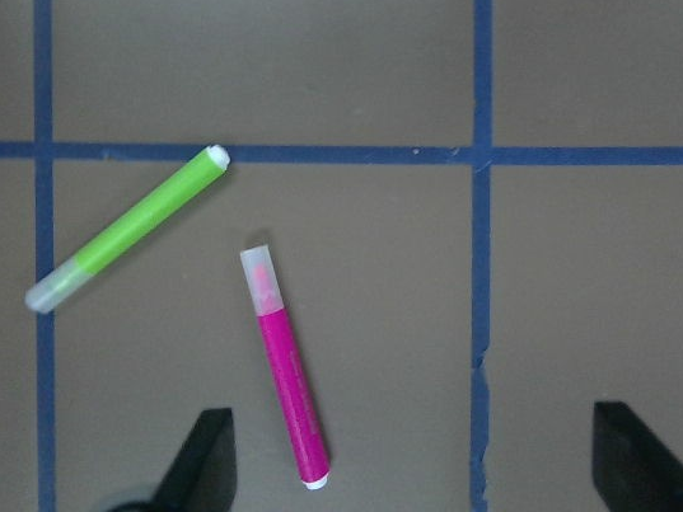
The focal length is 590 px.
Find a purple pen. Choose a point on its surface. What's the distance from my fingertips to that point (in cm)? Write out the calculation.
Where the fingertips would meet: pixel (409, 419), depth ≈ 16.0 cm
Purple pen: pixel (271, 315), depth ≈ 31.1 cm
Ahead = object depth − fingertip depth = 31.1 − 16.0 = 15.1 cm
Right of the fingertips ≈ -6.2 cm
Down from the fingertips ≈ -0.1 cm
Distance = √(ahead² + right² + down²) = √(15.1² + (-6.2)² + (-0.1)²) = 16.3 cm
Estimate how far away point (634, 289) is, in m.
0.31
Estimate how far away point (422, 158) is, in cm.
31.6
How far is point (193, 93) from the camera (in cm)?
32.1
